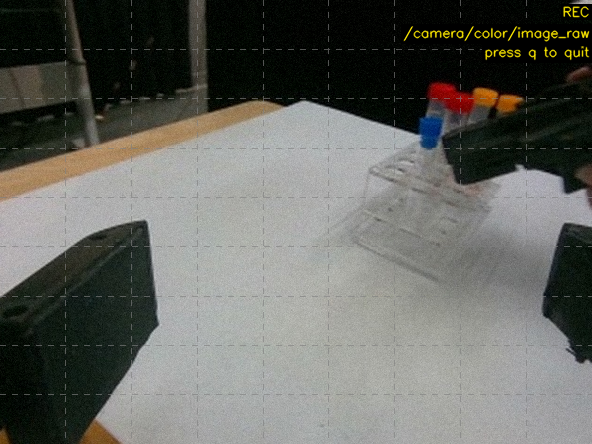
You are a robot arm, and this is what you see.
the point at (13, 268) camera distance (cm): 29.3
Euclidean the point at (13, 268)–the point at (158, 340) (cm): 12.8
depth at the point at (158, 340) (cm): 25.2
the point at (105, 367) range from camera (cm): 7.3
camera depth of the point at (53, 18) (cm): 183.2
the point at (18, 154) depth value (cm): 176.5
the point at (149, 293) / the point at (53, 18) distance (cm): 223.1
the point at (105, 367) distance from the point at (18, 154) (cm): 206.9
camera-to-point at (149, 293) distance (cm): 8.7
